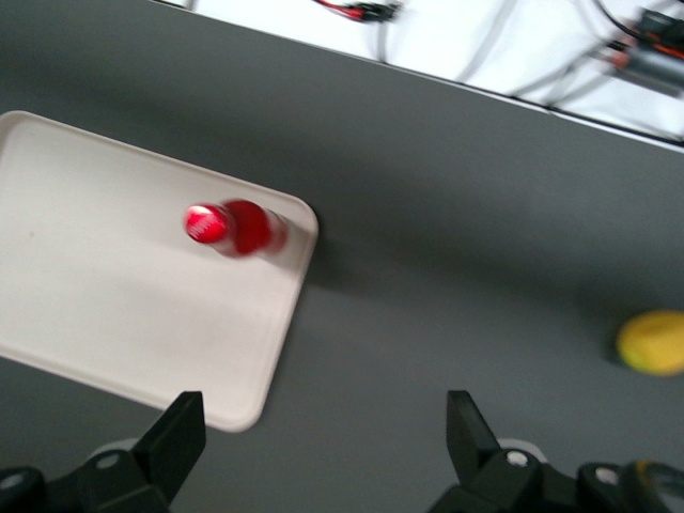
The scene depth at the surface at (x=205, y=231) is 29 cm.
Measured in 3D, the distance from the surface at (x=454, y=407) to the surface at (x=198, y=319) is 40 cm.
Relative to the camera, the surface at (x=198, y=319) sits at a depth of 46 cm.
Measured from the camera, the closer of the surface at (x=234, y=153) and the surface at (x=454, y=407) is the surface at (x=454, y=407).
From the viewpoint of this photo, the surface at (x=221, y=490) is 46 cm away.
The straight-line distance between the surface at (x=71, y=56) and the surface at (x=187, y=102) is 14 cm.
